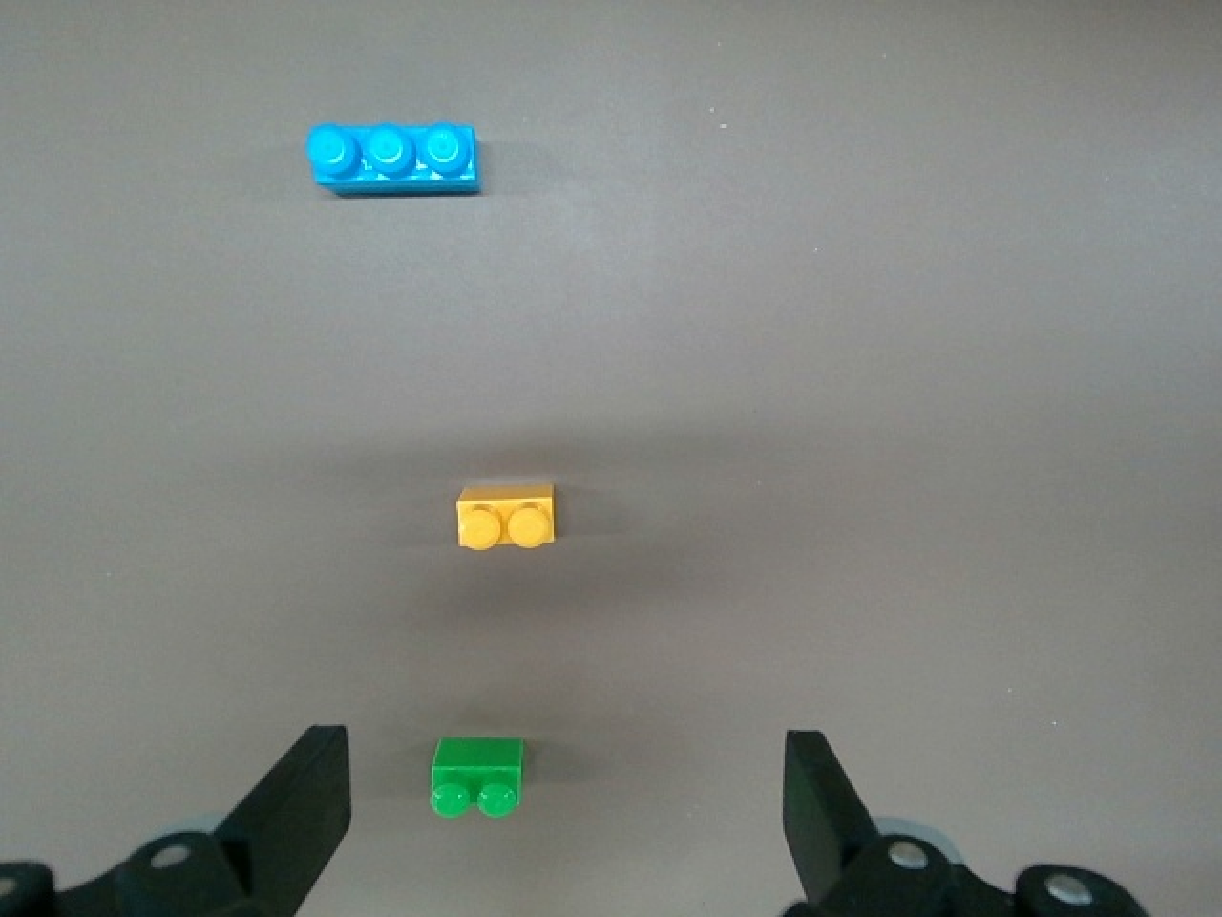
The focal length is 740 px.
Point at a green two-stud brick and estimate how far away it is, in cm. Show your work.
Position in the image: (478, 778)
Edge pixels: (430, 778), (522, 778)
Size in pixels = 522 - 430 = 92 px
True size ~ 6.4 cm
Depth = focal length * true size / size in pixels = 740 * 6.4 / 92 = 51.5 cm
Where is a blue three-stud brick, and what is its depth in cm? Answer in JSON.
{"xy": [392, 159], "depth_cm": 42.4}
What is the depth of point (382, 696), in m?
0.55
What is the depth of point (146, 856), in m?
0.11
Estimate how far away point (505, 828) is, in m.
0.58
